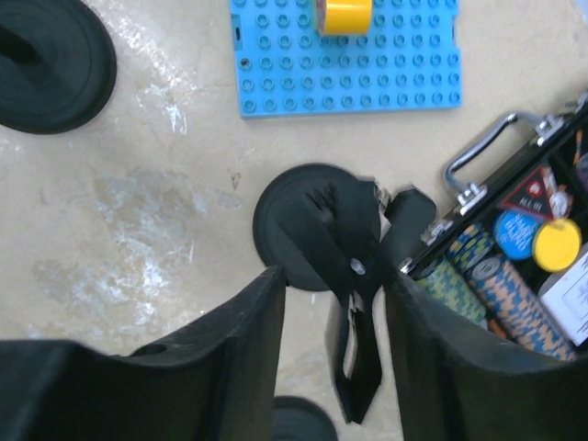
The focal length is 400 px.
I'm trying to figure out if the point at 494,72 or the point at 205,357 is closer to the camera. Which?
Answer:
That would be the point at 205,357.
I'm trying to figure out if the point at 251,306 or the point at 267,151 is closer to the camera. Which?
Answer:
That would be the point at 251,306.
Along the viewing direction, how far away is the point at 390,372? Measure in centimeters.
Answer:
It's 38.0 centimeters away.
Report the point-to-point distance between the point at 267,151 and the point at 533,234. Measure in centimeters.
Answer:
~26.1 centimeters
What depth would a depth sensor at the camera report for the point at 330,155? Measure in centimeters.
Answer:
It's about 35.3 centimeters away.
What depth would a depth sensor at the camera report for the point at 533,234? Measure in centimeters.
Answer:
Looks like 35.9 centimeters.
